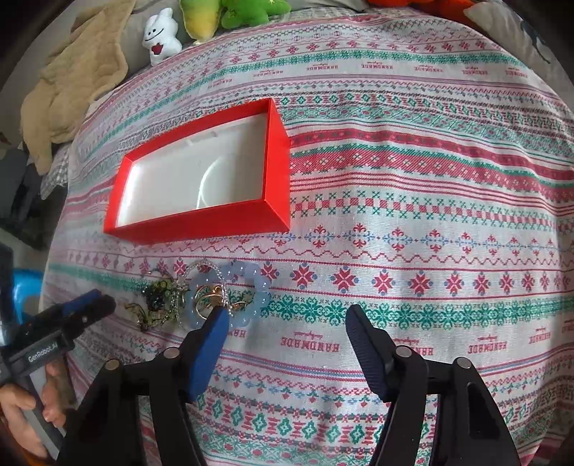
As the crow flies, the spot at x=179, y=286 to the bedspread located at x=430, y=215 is 8.6 in.
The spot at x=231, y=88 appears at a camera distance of 8.9 in.
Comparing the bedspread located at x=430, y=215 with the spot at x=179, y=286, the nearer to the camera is the bedspread located at x=430, y=215.
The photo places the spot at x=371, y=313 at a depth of 5.6 in.
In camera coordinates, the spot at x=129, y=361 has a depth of 6.8 in.
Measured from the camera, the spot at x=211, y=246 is 7.1 in away.
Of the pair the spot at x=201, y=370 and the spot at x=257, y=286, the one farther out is the spot at x=257, y=286.
